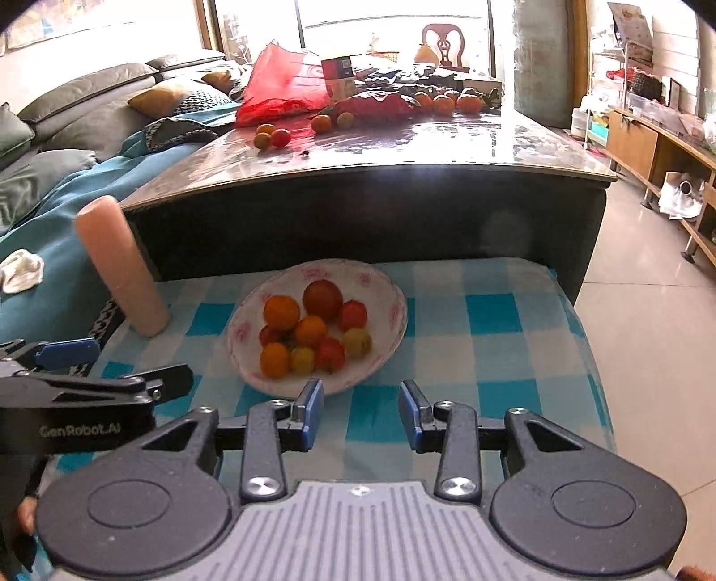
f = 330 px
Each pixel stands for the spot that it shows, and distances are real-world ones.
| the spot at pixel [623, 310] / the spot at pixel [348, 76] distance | 84.9 cm |
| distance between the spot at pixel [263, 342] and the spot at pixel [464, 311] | 20.8 cm |
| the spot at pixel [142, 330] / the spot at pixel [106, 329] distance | 7.7 cm |
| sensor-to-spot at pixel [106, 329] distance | 37.0 cm |
